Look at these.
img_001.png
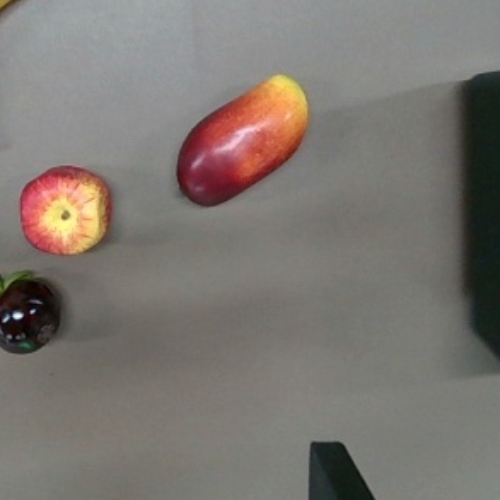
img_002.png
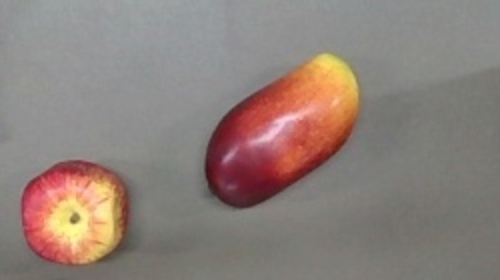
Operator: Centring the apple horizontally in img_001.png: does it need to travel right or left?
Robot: right
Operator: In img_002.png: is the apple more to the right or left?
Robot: left
